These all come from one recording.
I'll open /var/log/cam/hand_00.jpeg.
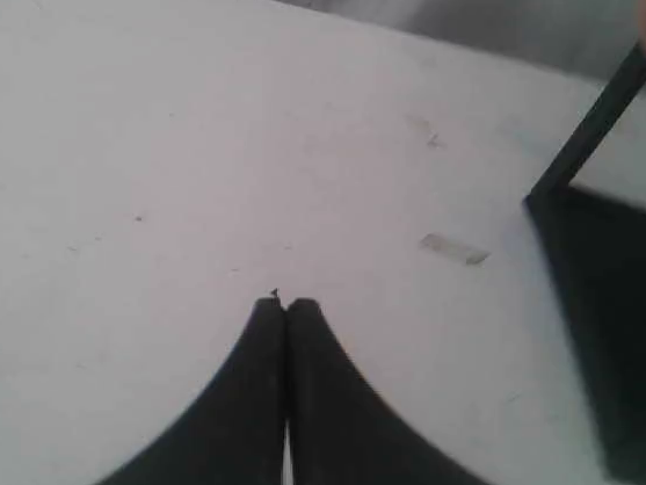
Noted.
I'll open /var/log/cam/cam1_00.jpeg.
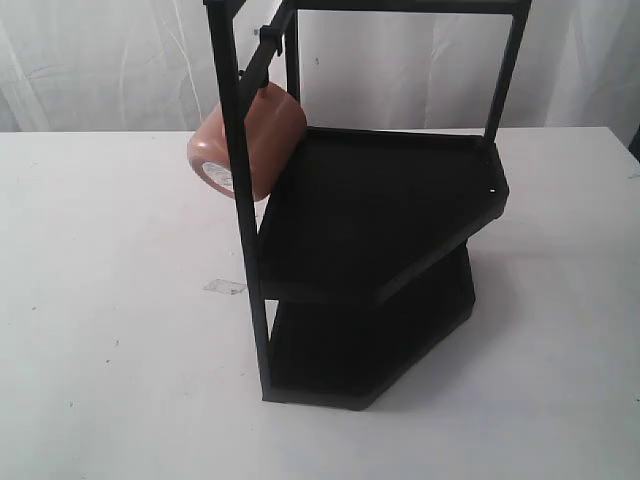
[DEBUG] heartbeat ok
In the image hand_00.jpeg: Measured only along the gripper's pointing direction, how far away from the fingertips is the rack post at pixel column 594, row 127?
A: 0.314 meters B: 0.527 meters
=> A: 0.314 meters
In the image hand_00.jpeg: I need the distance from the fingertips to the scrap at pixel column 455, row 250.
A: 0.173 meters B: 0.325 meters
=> B: 0.325 meters
